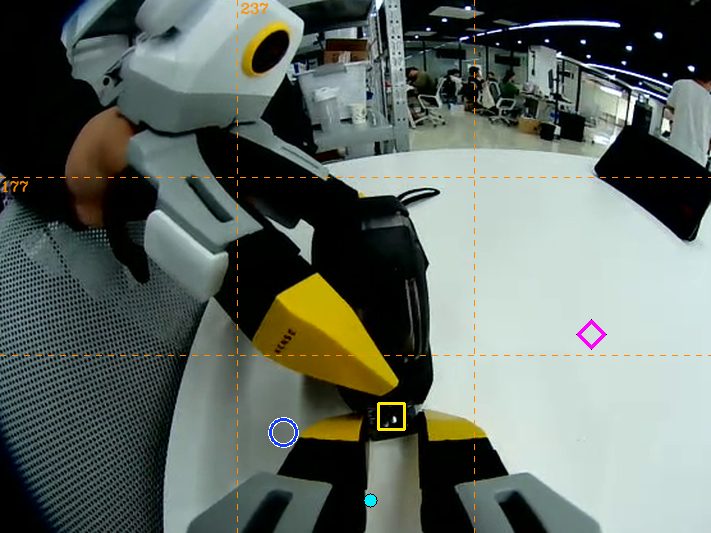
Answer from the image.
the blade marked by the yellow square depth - 106 mm
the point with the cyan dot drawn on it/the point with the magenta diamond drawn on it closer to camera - The point with the cyan dot drawn on it
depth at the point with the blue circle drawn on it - 123 mm
